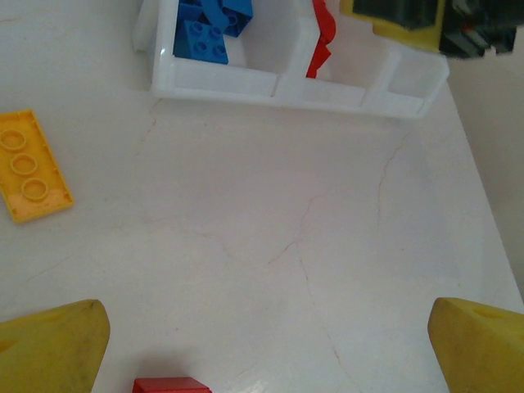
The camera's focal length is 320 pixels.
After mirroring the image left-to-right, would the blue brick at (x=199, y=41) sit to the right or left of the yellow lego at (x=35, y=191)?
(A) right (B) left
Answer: B
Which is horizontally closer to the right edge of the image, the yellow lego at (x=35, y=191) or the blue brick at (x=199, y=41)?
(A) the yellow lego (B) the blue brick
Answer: B
